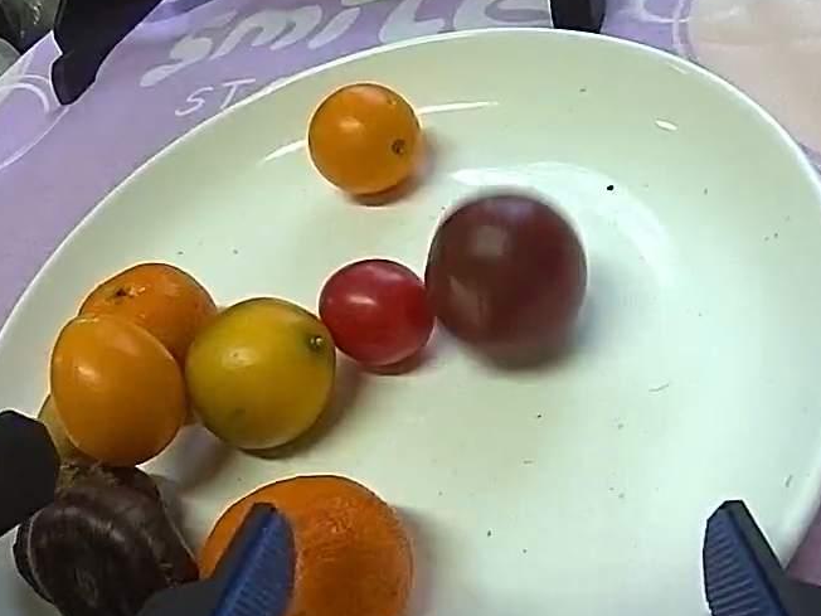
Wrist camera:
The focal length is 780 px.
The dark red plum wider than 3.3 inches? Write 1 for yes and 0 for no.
0
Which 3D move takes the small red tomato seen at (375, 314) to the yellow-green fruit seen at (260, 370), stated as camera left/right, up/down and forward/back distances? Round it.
1 inch to the left / 1 inch down / 1 inch back.
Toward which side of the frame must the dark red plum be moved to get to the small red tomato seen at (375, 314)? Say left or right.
Left.
